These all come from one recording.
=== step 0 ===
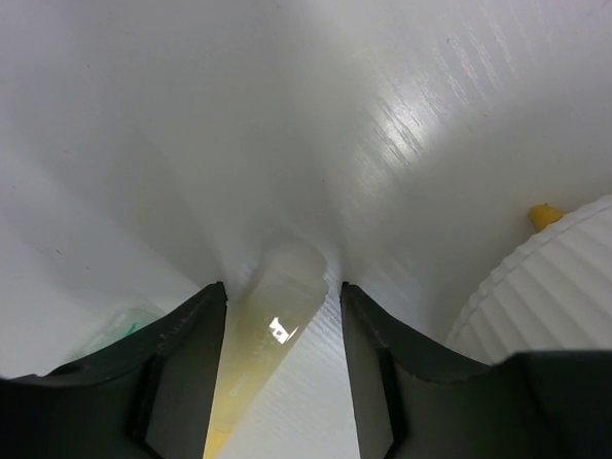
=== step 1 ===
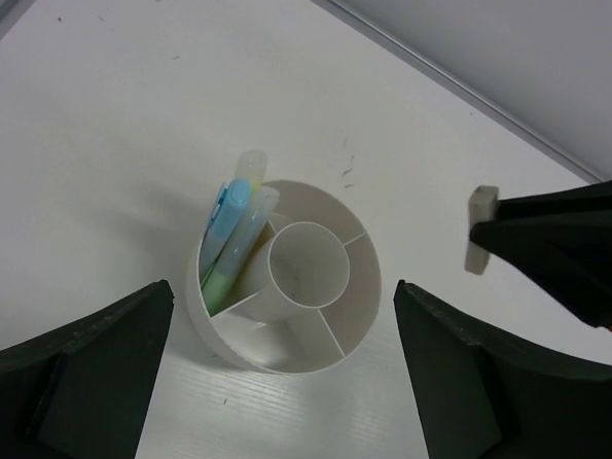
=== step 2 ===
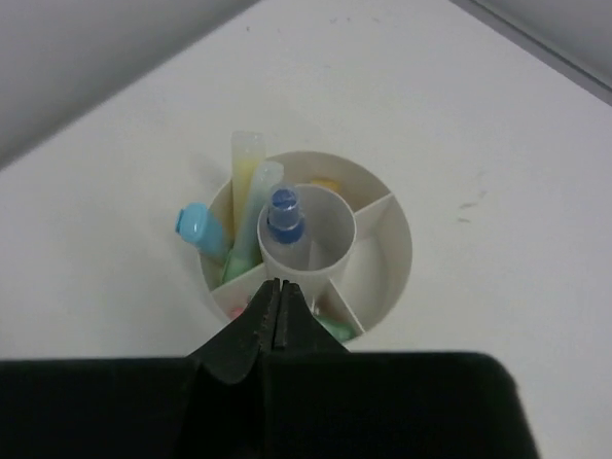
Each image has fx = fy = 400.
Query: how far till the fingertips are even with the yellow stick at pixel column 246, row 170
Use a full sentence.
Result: The approach-axis offset between the TCP and the yellow stick at pixel column 246, row 170 is 0.136 m.
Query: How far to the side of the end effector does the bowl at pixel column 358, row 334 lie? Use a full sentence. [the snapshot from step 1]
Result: The lateral move that lines the hand up with the bowl at pixel column 358, row 334 is 0.053 m right.
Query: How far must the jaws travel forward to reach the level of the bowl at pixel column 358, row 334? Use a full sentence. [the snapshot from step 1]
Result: In the gripper's forward direction, the gap from the tips to the bowl at pixel column 358, row 334 measures 0.067 m.
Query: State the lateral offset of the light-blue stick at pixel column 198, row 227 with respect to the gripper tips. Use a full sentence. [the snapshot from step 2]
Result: The lateral shift required before the jaws line up with the light-blue stick at pixel column 198, row 227 is 0.050 m left.
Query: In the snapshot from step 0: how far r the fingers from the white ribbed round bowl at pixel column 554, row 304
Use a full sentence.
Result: The white ribbed round bowl at pixel column 554, row 304 lies roughly 0.086 m from the fingertips.
